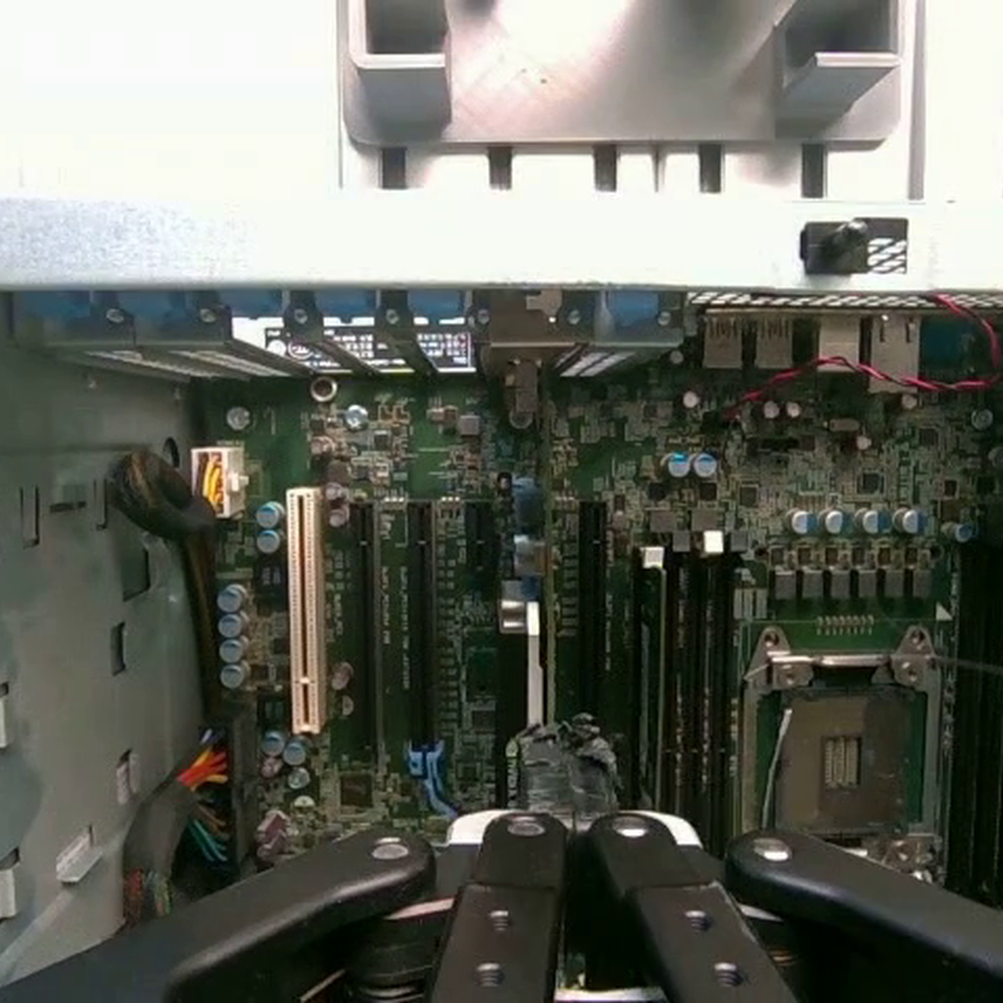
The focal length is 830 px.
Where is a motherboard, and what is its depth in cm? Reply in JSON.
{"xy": [661, 584], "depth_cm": 26.9}
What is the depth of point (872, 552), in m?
0.303
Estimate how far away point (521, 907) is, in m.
0.088
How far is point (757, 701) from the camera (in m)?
0.306
